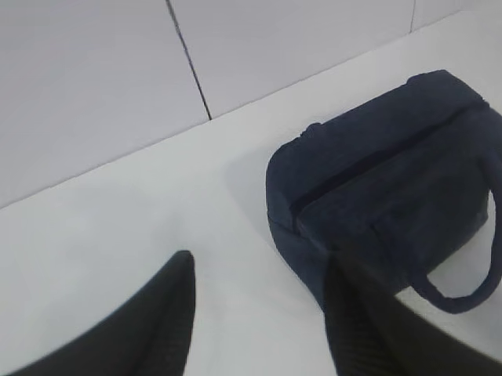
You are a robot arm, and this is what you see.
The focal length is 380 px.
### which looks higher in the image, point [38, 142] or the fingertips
In the image, point [38, 142] appears higher than the fingertips.

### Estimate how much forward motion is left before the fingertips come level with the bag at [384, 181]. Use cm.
About 19.3cm, forward only.

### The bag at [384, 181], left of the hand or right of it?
The bag at [384, 181]? right.

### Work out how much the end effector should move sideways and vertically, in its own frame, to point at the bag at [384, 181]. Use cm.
It's 10.5cm right and 4.5cm down.

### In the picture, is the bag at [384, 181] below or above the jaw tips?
In the picture, the bag at [384, 181] is above the jaw tips.

